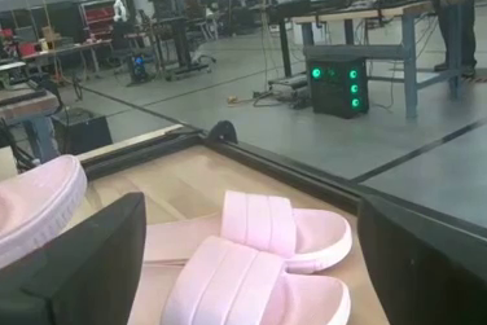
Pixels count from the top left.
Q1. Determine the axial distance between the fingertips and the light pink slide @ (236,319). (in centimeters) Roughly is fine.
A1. Roughly 14cm ahead of the tips.

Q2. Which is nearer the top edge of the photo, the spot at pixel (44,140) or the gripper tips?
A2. The spot at pixel (44,140) is closer to the top edge than the gripper tips.

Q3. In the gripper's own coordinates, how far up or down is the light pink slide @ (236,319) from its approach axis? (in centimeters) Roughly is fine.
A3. Shift 16cm down.

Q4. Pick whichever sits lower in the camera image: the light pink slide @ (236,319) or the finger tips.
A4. In the camera image, the light pink slide @ (236,319) appears lower than the finger tips.

